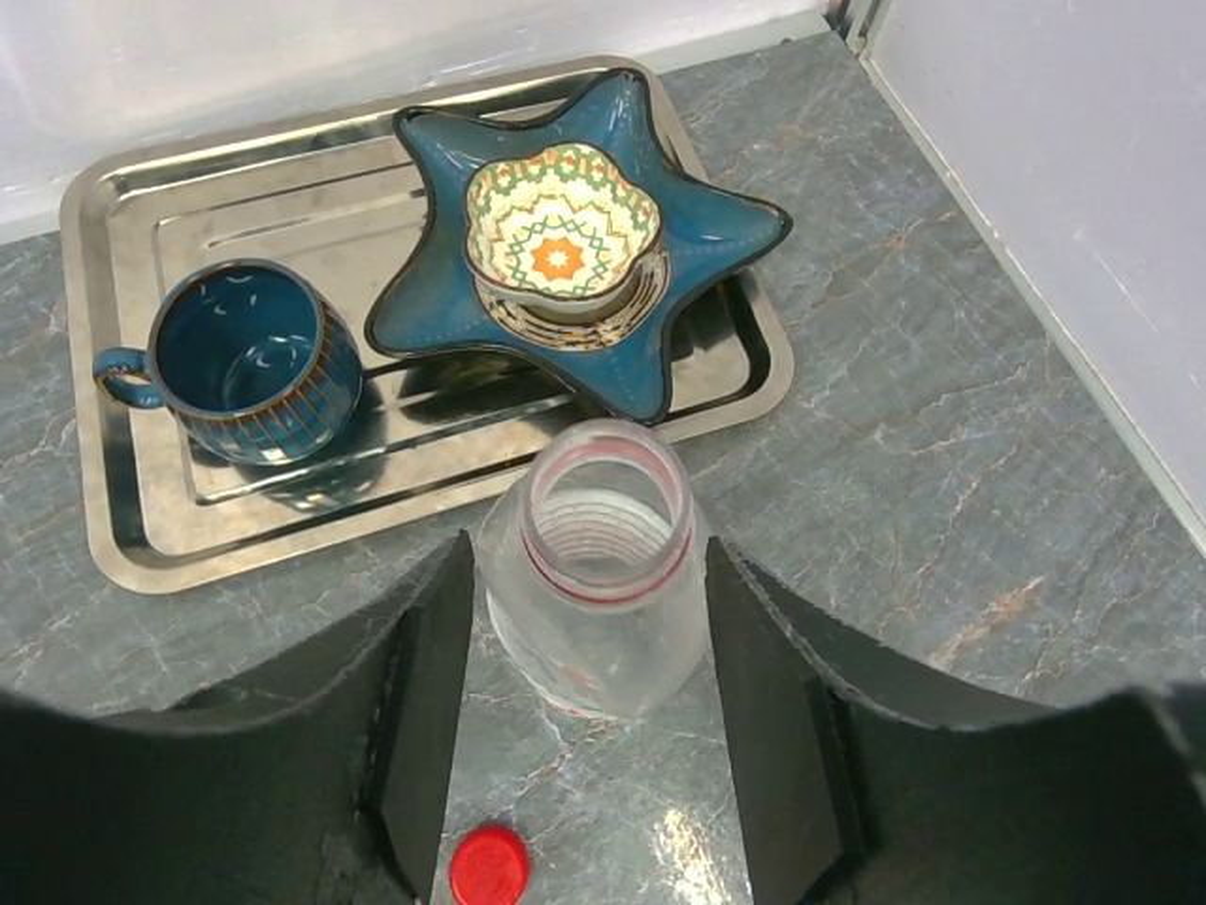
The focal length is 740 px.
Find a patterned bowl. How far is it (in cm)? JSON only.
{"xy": [562, 234], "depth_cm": 38.6}
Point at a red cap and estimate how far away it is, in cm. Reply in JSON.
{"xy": [487, 872], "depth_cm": 29.0}
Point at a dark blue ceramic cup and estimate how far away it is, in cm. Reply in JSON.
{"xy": [249, 357], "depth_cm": 36.3}
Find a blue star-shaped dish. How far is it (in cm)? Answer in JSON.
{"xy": [434, 310], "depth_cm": 36.8}
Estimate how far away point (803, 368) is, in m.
0.39
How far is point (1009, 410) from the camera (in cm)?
39.0
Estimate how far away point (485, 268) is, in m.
0.36
